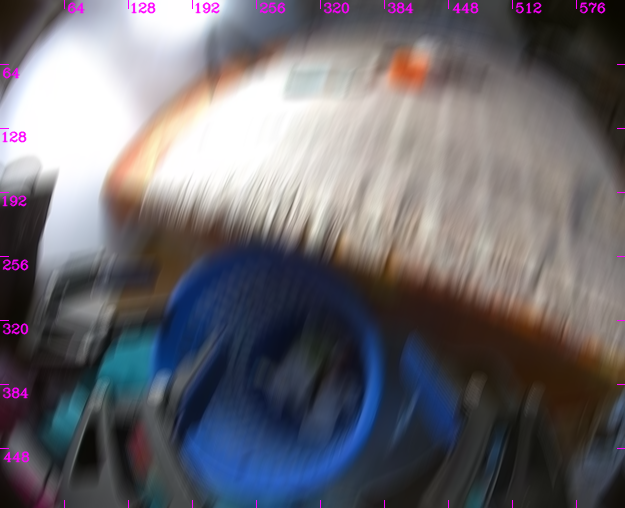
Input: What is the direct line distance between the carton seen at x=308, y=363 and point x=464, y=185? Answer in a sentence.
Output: The distance is about 32.2 cm.
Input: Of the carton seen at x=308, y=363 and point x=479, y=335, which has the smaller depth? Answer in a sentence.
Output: Point x=479, y=335 is nearer the lens.
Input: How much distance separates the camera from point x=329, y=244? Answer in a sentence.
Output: That's 15.2 cm.
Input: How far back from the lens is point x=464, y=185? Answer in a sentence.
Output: It's about 13.8 cm away.
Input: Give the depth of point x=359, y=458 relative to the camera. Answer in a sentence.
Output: Its depth is about 30.5 cm.
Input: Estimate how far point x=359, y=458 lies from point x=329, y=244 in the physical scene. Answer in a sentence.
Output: I'd say 36.7 cm.
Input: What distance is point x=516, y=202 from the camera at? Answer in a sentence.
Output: I'd estimate 12.2 cm.
